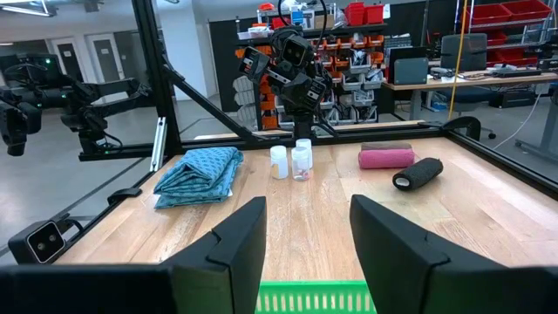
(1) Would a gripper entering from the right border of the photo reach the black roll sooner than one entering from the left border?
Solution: yes
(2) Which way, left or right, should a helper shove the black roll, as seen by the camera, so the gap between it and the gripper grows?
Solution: right
